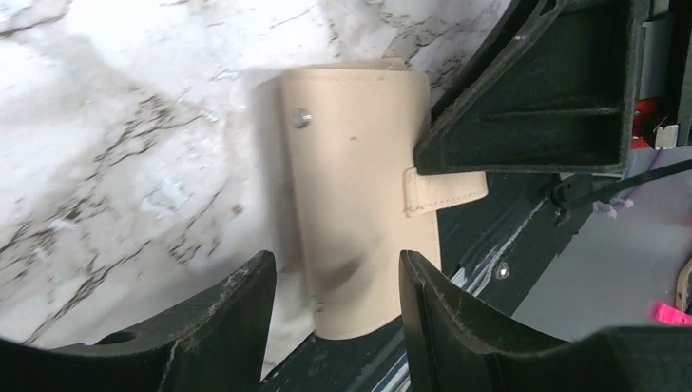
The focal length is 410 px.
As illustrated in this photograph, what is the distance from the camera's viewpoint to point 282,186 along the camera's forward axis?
0.543 ft

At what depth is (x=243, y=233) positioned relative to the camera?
0.159m

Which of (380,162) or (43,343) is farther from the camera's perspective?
(380,162)

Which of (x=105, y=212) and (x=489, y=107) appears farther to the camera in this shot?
(x=489, y=107)

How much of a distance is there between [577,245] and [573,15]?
0.865 feet

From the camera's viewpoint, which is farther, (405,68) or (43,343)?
(405,68)

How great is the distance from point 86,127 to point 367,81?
0.094 metres

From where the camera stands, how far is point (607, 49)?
5.51 inches

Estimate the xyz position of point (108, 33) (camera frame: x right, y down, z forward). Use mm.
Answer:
(-69, -47, 122)

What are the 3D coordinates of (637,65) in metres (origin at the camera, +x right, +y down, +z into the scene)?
(0.096, -0.043, 0.132)

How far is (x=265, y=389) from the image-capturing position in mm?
177

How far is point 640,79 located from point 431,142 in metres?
0.076

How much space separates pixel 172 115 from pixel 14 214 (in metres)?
0.051

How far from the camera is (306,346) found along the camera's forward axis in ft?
0.614

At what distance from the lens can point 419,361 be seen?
0.352 ft

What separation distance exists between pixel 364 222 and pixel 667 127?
113 millimetres

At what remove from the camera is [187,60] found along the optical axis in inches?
5.37

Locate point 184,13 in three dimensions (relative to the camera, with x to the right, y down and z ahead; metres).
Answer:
(-0.051, -0.058, 0.134)

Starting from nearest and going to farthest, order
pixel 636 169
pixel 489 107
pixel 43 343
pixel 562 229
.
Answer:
pixel 43 343 < pixel 489 107 < pixel 562 229 < pixel 636 169

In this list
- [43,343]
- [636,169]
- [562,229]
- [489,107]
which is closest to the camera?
[43,343]

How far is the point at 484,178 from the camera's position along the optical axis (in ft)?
0.678

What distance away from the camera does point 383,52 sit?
186mm

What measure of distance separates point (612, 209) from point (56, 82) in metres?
0.413
